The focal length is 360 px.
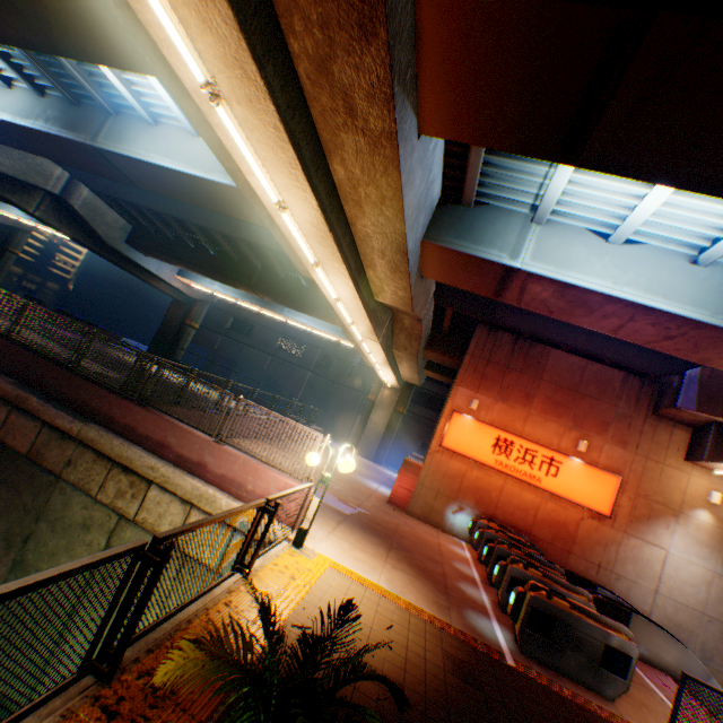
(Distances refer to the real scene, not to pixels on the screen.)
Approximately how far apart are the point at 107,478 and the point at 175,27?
9063 millimetres

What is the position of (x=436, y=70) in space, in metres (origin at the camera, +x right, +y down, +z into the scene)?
(1.04, -4.02, 4.99)

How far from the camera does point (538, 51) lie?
4.28m

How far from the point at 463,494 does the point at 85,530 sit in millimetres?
12571

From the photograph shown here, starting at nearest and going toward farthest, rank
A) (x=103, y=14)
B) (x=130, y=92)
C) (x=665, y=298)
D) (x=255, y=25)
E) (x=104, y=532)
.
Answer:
(x=255, y=25), (x=103, y=14), (x=665, y=298), (x=104, y=532), (x=130, y=92)

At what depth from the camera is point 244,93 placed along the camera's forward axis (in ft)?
15.7

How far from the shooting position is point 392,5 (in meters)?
3.81

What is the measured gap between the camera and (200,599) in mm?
4723

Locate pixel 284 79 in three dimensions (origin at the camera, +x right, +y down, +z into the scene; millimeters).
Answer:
(-1019, -3713, 4762)

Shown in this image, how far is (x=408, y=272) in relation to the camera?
31.1ft

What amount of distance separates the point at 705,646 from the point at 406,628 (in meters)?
14.1

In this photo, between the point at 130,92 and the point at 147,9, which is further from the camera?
the point at 130,92

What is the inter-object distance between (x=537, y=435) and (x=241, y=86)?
592 inches

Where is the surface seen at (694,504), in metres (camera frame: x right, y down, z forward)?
(12.42, 5.33, 13.49)

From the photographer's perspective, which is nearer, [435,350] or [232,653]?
[232,653]

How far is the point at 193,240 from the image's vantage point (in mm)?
23891

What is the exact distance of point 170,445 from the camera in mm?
8930

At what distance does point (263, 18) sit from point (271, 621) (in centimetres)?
624

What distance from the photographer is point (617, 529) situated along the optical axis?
1373 centimetres

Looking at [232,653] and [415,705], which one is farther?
[415,705]

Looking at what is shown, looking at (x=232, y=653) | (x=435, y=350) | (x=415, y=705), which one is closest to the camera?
(x=232, y=653)

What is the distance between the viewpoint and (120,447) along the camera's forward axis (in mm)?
8734

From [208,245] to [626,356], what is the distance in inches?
915
